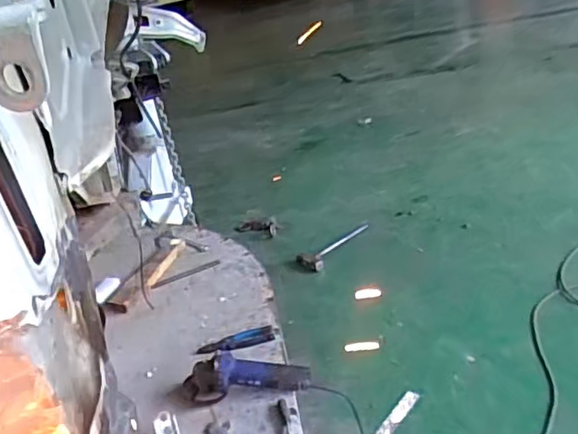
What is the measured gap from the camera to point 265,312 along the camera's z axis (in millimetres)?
1685

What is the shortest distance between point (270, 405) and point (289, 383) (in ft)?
0.21

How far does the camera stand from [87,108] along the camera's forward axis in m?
0.52

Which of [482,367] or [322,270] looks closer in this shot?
[482,367]

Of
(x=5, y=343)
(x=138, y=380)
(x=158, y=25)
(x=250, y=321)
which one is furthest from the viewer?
(x=250, y=321)

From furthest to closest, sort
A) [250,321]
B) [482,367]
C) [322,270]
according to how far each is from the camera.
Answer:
[322,270] > [482,367] > [250,321]

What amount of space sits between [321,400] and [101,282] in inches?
32.93

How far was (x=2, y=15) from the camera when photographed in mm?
256

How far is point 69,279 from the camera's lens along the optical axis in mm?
415

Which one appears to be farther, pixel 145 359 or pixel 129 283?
pixel 129 283

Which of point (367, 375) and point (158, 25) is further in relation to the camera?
point (367, 375)

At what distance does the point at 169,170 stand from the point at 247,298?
50.08 inches

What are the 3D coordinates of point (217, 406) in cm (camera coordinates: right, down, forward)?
(-16.5, 43.5, 137.2)

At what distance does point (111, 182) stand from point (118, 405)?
1.07 metres

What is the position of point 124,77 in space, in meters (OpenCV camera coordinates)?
(-0.335, -0.283, 1.208)

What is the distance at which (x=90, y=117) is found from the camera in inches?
20.13

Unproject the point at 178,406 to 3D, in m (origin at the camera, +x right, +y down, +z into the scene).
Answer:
(-0.254, 0.435, 1.368)

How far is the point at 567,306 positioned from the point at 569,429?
0.72 m

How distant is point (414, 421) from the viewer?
6.385ft

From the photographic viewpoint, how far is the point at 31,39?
0.857ft

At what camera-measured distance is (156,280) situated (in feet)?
6.54

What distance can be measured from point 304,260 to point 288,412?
166.7cm

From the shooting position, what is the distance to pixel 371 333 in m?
2.43
